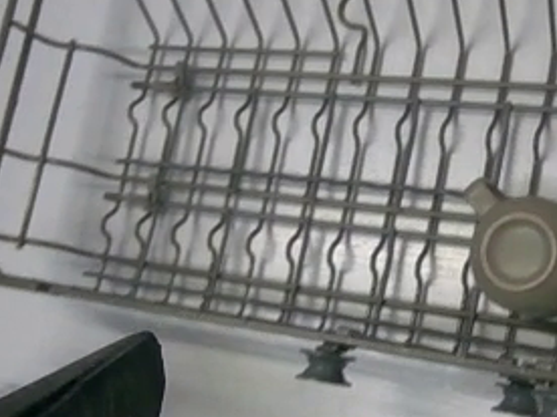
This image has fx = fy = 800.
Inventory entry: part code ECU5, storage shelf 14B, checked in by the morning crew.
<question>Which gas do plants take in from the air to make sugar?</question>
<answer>Carbon dioxide</answer>
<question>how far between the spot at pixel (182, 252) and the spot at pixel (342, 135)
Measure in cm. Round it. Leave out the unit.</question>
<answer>14</answer>
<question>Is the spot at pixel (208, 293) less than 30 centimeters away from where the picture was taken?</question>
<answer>No</answer>
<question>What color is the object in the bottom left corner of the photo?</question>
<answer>The object in the bottom left corner is black.</answer>
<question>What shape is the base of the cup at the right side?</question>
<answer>Round</answer>
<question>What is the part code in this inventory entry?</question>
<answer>The part code is ECU5.</answer>
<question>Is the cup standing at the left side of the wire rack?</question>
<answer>No, the cup is at the right side of the rack.</answer>
